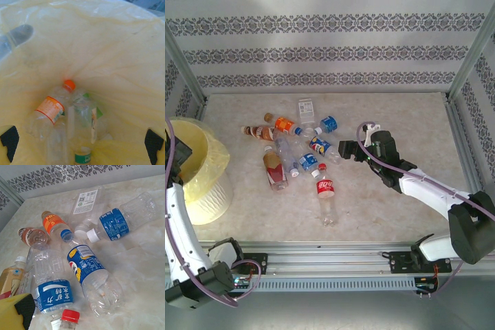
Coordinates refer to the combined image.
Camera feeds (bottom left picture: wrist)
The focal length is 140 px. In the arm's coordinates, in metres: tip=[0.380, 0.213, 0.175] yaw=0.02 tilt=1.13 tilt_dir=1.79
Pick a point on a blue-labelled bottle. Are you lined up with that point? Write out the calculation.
Blue-labelled bottle: at (89, 271)
Spot straight below the gripper: (140, 327)
Offset right in the image: about -0.061 m
Offset up in the image: about 0.081 m
Image right, in the arm's axes = (cos(yaw), sin(yaw)) = (cos(0.02), sin(0.02)) = (1.000, 0.020)
Image up, in the arm's axes = (-sin(yaw), cos(yaw)) = (-0.020, 1.000)
Move = offset right * image right + offset up * image up = -0.061 * (1.000, 0.020) + 0.081 * (-0.020, 1.000) = (-0.063, 0.080) m
Goal = tip + move = (0.380, 0.213) + (-0.063, 0.080) = (0.317, 0.293) m
Length of the move = sqrt((-0.063)^2 + 0.080^2) = 0.102 m
Lined up (within 0.02 m)? 0.102 >= 0.02, so no
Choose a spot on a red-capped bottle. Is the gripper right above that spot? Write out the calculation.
Red-capped bottle: at (70, 315)
Spot straight below the gripper: (140, 327)
Offset right in the image: about -0.104 m
Offset up in the image: about 0.017 m
Image right, in the arm's axes = (cos(yaw), sin(yaw)) = (cos(0.02), sin(0.02)) = (1.000, 0.020)
Image up, in the arm's axes = (-sin(yaw), cos(yaw)) = (-0.020, 1.000)
Move = offset right * image right + offset up * image up = -0.104 * (1.000, 0.020) + 0.017 * (-0.020, 1.000) = (-0.104, 0.015) m
Goal = tip + move = (0.380, 0.213) + (-0.104, 0.015) = (0.276, 0.228) m
Length of the move = sqrt((-0.104)^2 + 0.015^2) = 0.105 m
Lined up (within 0.02 m)? 0.105 >= 0.02, so no
